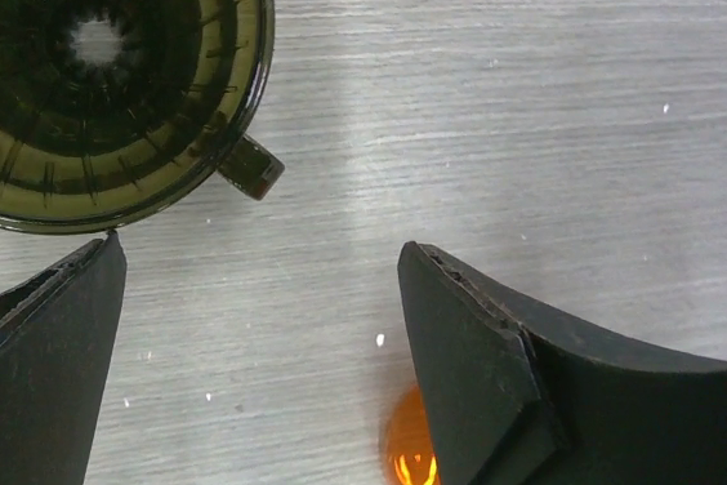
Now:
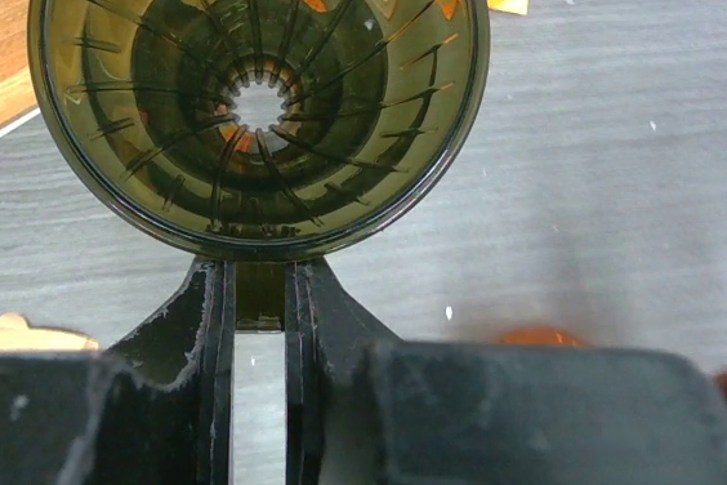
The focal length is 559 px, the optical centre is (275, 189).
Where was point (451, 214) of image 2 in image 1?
[398, 218]
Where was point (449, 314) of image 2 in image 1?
[380, 341]
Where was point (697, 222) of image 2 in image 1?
[686, 230]
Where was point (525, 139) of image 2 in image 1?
[506, 121]
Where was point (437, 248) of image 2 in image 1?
[375, 261]
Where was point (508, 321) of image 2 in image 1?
hidden
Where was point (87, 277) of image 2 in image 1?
out of view
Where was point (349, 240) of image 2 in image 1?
moved
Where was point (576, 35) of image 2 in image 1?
out of view
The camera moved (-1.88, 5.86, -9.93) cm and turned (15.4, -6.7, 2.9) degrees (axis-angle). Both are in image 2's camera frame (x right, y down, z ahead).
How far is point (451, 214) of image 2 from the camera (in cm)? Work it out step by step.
In image 1: (398, 218)
Lens distortion: small
Corrected for the turn = (398, 218) rotated by (-15.4, 6.7, -2.9) degrees = (483, 370)
Shift in y = 370 − 214 = 156 px
Pixels from centre = 370 − 189 = 181 px
Depth = (focal length × move down − pixels from centre × move ahead) / shift = (559 × 5.86 − 181 × (-9.93)) / 156 = (3275.74 − (-1797.33)) / 156 = 5073.07 / 156 = 32.5 cm
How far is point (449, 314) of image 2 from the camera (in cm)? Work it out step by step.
In image 1: (380, 341)
Lens distortion: small
Corrected for the turn = (380, 341) rotated by (-15.4, 6.7, -2.9) degrees = (480, 520)
Shift in y = 520 − 314 = 206 px
Pixels from centre = 520 − 189 = 331 px
Depth = (focal length × move down − pixels from centre × move ahead) / shift = (559 × 5.86 − 331 × (-9.93)) / 206 = (3275.74 − (-3286.83)) / 206 = 6562.57 / 206 = 31.9 cm
